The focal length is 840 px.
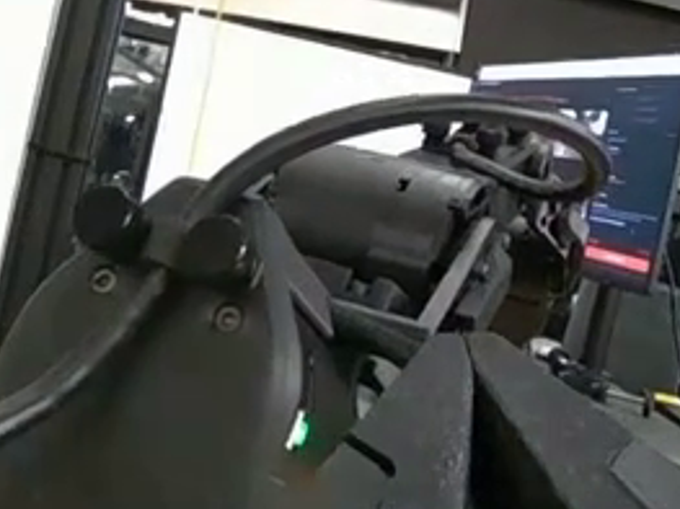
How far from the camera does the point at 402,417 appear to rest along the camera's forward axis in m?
0.079

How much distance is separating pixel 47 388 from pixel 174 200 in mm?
46

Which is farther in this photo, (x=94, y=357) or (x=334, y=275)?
(x=334, y=275)

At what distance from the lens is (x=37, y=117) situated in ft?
2.009

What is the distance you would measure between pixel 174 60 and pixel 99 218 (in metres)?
3.509

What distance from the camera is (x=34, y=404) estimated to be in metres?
0.158

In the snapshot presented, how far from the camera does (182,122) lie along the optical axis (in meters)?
3.539

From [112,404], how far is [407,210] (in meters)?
0.110

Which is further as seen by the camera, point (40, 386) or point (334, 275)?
point (334, 275)

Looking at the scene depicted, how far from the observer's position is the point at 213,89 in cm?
352.6

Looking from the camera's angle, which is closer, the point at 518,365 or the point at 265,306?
the point at 518,365

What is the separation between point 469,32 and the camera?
354.7 cm

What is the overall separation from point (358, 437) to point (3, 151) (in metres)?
3.318

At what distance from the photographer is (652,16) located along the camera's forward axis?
3.560 m

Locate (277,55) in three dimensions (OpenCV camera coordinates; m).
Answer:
(-0.255, -0.842, 3.521)

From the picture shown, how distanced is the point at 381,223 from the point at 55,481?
0.382ft

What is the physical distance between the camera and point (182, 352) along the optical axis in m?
0.164

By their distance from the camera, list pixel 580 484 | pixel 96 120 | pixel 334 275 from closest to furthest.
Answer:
1. pixel 580 484
2. pixel 334 275
3. pixel 96 120

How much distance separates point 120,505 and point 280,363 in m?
0.038

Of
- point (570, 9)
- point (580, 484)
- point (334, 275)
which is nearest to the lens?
point (580, 484)

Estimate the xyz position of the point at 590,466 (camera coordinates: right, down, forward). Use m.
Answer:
(0.021, 0.018, 0.068)

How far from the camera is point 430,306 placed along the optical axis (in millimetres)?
222

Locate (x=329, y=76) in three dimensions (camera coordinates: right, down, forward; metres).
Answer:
(-0.037, -0.757, 3.526)
